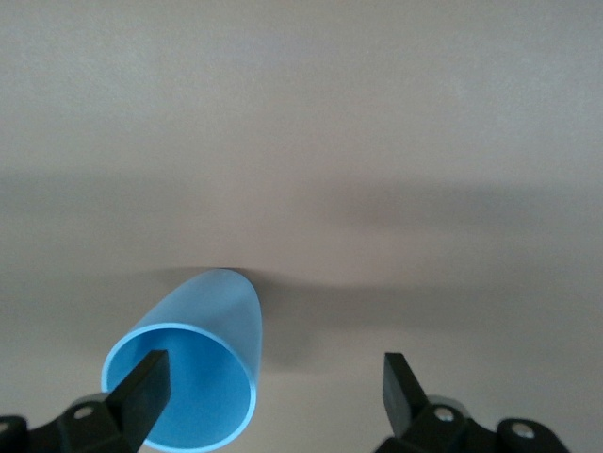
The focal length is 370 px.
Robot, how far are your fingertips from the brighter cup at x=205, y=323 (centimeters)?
approx. 4 cm
